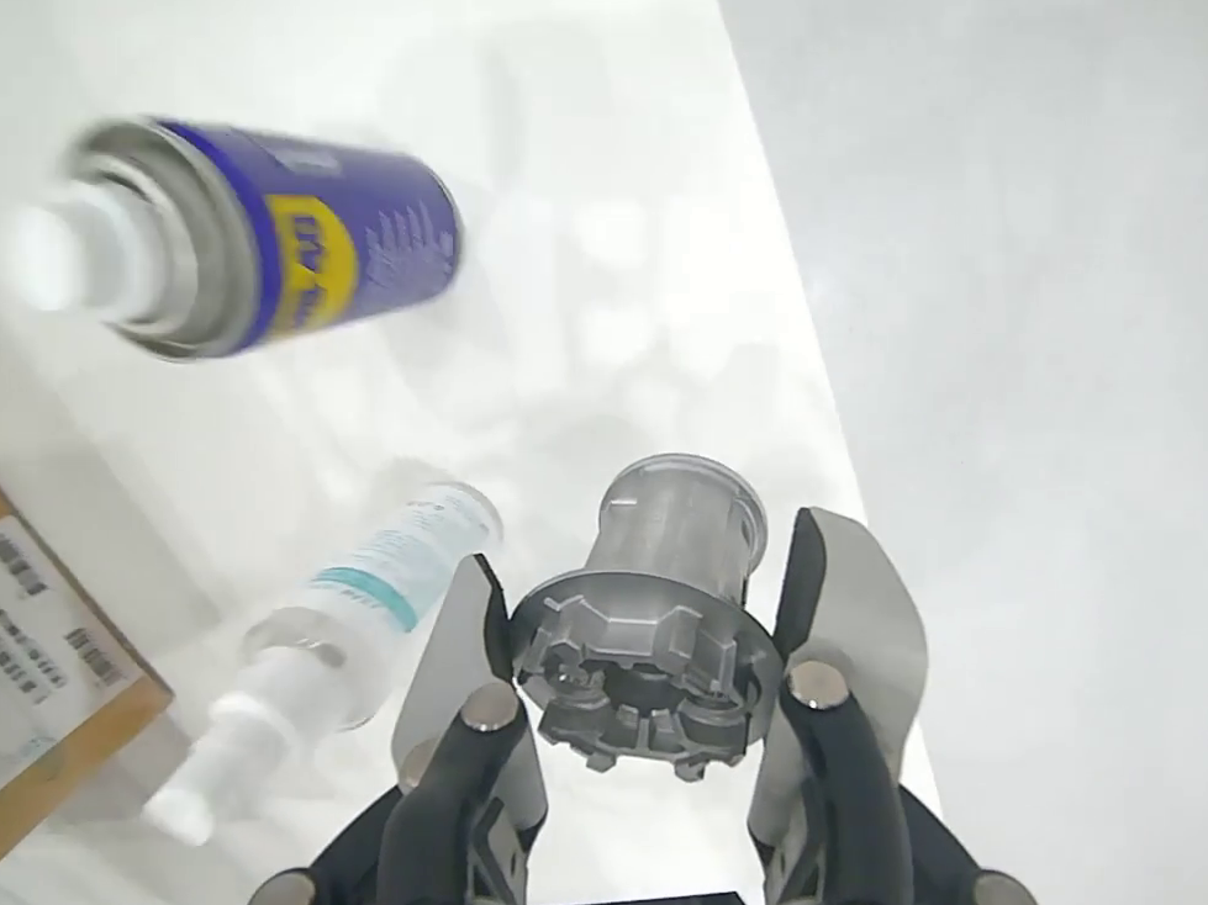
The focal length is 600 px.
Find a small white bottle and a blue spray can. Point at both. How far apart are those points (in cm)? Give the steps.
Small white bottle: at (320, 672), depth ≈ 14.9 cm
Blue spray can: at (199, 238), depth ≈ 10.0 cm
Difference in the image plane ≈ 8.9 cm
Depth difference = 14.9 - 10.0 = 4.9 cm
Distance = sqrt(difference in the image plane^2 + depth difference^2) = sqrt(8.9^2 + 4.9^2) = 10.2 cm
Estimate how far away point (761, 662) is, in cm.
10.7
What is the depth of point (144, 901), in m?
0.441
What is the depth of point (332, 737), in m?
0.313
